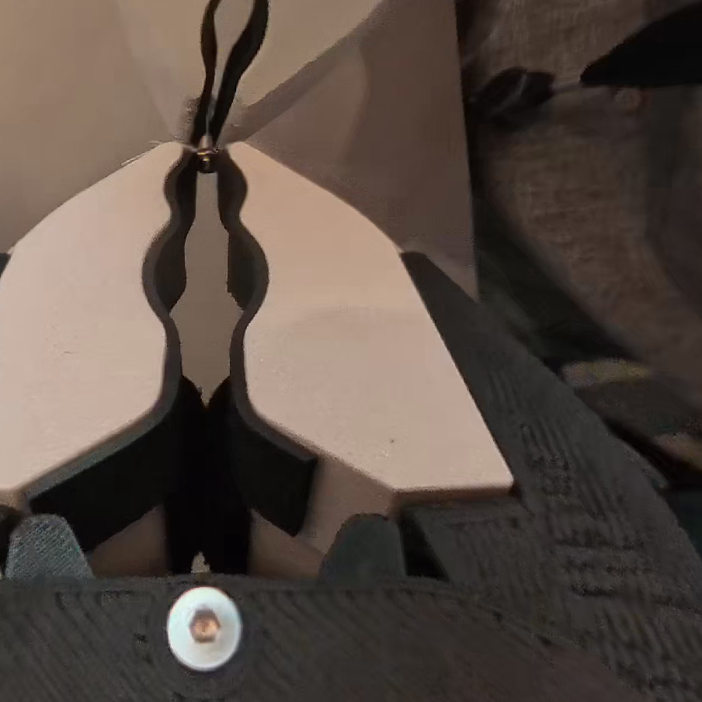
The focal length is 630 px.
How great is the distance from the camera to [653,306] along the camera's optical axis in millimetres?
330

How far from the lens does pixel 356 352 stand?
83 mm

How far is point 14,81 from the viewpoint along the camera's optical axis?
0.252m

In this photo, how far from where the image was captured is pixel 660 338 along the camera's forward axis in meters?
0.329

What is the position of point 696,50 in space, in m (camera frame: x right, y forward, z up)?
(0.126, 0.247, 0.115)

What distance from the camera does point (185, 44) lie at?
111 millimetres

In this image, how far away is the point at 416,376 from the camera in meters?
0.082

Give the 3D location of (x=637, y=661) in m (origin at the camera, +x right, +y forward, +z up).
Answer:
(0.021, 0.065, -0.023)

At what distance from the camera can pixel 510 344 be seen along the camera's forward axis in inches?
3.46

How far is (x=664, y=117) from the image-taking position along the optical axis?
284 millimetres

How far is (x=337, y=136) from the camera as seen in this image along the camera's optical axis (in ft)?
1.017
